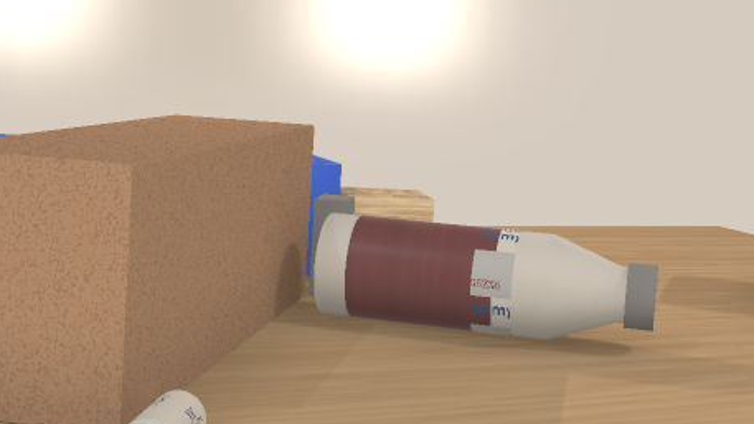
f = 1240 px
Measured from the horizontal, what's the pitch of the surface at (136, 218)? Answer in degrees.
90°
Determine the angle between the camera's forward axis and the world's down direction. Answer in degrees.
82°
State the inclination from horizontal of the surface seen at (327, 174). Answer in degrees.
90°
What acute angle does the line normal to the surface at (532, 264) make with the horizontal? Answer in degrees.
32°
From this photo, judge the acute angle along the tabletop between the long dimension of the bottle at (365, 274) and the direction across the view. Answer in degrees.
14°
